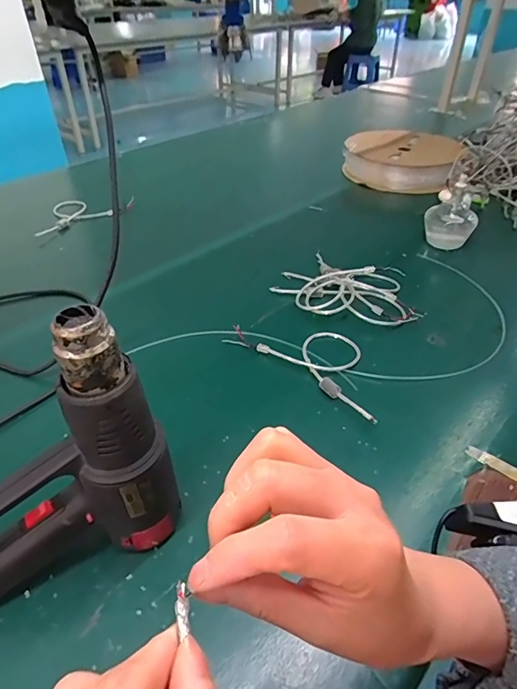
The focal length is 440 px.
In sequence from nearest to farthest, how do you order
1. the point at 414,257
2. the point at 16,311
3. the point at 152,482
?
the point at 152,482, the point at 16,311, the point at 414,257

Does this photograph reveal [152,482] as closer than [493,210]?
Yes

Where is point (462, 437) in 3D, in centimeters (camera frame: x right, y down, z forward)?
(22.0, 10.0, 47.5)

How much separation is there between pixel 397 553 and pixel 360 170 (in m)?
1.015

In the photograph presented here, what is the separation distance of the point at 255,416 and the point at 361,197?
715 mm

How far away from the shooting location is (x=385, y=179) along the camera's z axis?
1.007m

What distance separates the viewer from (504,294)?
0.685m

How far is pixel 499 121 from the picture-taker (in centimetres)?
111.3

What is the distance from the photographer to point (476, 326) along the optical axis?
62.8cm

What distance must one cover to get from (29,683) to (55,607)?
0.162 feet

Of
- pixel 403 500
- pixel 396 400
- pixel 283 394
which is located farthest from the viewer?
pixel 283 394

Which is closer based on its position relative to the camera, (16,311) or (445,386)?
(445,386)

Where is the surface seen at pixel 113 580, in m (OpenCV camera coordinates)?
(-0.121, 0.198, 0.367)

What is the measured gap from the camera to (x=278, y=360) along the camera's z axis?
576 mm

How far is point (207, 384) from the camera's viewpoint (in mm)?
639

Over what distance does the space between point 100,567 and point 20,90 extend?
5.728ft

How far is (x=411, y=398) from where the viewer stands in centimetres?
51.7

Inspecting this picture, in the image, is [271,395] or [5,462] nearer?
[5,462]

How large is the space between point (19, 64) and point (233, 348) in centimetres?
151.5

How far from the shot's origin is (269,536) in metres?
0.154

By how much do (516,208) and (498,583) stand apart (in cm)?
88.4

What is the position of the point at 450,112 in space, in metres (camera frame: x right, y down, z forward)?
(0.695, -0.843, 1.593)

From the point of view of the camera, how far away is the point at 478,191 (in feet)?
3.299
